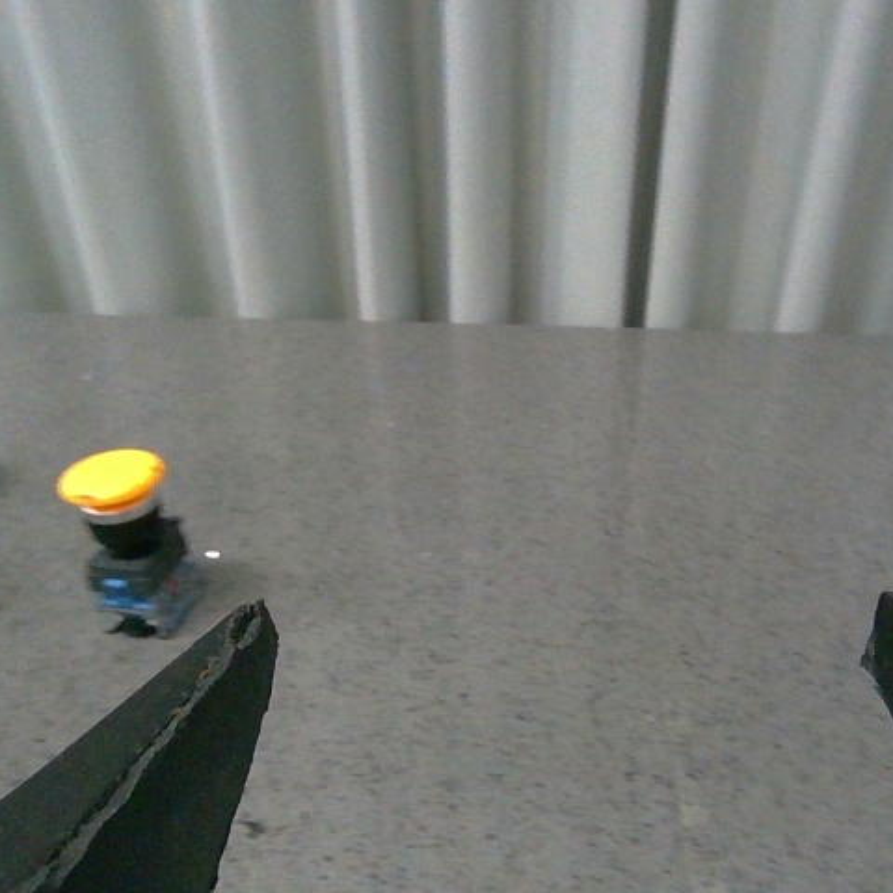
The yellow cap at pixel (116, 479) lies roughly 23.4 centimetres from the fingertips.
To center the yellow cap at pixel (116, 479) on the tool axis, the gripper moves 15.1 centimetres left and 7.8 centimetres down.
